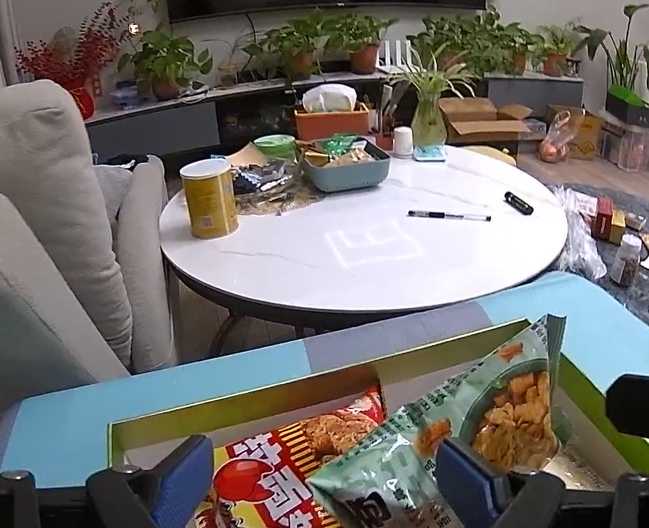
From the camera's point of view, is the yellow canister located at column 209, row 198 or the gold-rimmed open cardboard box located at column 254, row 399 farther away?
the yellow canister
Where along the depth axis is point column 23, row 43, counting from the camera? Measure in millimeters.
roughly 1849 mm
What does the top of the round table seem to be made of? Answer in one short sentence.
It looks like white marble or a marble-look stone.
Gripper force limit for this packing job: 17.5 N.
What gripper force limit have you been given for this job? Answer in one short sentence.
The gripper force limit is 17.5 N.
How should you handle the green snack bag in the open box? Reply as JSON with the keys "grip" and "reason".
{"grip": "gentle pinch on the sealed edge", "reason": "the contents could be crushed and the bag could burst"}
What depth would a depth sensor at the camera report for the spot located at column 281, row 483? Measure in millimeters.
roughly 246 mm
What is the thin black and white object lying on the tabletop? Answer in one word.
Pen
I need to know if the round white marble-topped table located at column 361, row 254 is closer than 300 mm to the camera.
no
